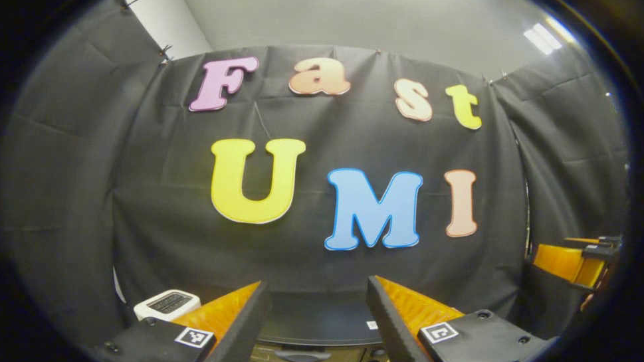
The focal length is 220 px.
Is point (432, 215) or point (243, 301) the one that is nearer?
point (243, 301)

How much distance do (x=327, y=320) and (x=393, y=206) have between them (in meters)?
0.483

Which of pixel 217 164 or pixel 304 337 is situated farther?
pixel 217 164

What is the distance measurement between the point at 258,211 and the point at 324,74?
677 mm

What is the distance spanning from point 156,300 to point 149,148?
680 mm

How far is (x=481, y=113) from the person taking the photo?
0.829 meters

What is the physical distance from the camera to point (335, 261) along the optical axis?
0.689 metres

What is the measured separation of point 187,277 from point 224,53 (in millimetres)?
1189

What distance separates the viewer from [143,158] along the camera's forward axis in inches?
25.96

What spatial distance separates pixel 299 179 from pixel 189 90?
725 millimetres

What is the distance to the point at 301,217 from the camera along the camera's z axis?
699 mm

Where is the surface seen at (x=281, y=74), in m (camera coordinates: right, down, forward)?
(-0.169, -0.527, 0.801)

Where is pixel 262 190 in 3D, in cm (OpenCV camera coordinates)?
(-20.6, 3.8, 71.0)

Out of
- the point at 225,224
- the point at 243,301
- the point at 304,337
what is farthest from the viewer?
the point at 225,224

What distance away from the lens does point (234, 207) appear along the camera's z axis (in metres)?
0.675

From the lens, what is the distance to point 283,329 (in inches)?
14.80

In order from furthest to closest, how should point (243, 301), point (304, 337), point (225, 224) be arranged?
1. point (225, 224)
2. point (304, 337)
3. point (243, 301)

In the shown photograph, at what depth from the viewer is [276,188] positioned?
69.6 cm

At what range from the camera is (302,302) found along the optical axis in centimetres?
53.4

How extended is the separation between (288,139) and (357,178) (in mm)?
289

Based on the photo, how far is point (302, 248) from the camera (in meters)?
0.685

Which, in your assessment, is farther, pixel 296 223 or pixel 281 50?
pixel 281 50

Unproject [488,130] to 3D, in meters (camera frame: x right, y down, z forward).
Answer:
(0.859, -0.302, 0.812)
